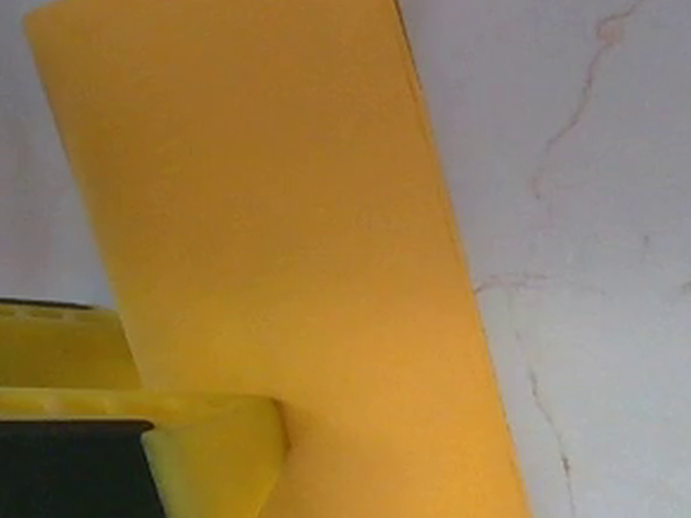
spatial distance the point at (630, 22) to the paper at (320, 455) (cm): 11.3
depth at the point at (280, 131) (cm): 18.6
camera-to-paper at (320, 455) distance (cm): 19.9
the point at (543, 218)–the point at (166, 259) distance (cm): 9.5
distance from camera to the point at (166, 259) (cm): 21.2
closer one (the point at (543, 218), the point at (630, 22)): point at (630, 22)
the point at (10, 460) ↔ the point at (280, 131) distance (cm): 7.8
